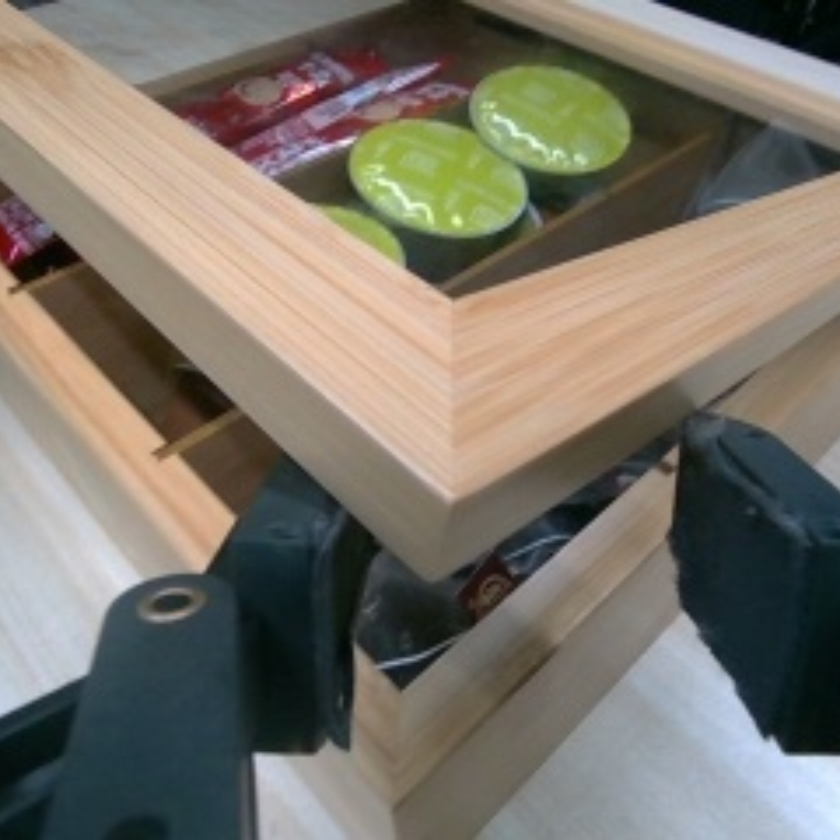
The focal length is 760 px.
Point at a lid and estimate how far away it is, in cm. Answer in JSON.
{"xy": [547, 113], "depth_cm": 24.7}
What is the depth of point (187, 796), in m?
0.047
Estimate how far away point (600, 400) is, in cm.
8.2
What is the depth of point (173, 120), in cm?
12.9
